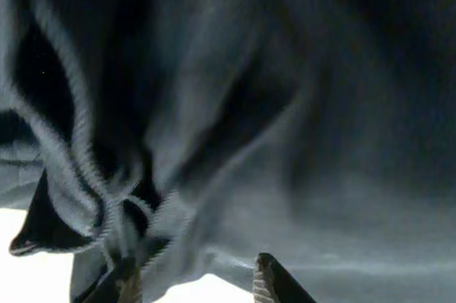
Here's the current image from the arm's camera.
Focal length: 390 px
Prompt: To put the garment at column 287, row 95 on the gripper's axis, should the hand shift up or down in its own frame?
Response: up

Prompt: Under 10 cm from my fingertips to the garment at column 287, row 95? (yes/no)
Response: yes

